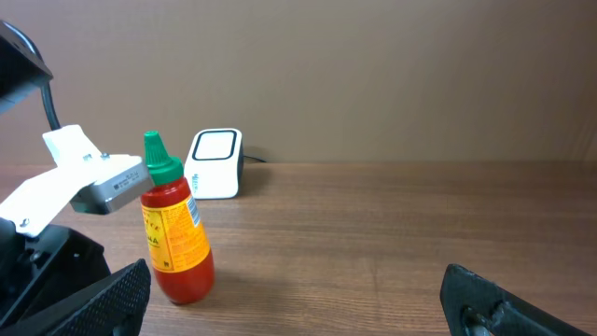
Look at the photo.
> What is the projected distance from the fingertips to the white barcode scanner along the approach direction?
40.1 cm
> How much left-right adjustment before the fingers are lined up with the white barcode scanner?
left 14.0 cm
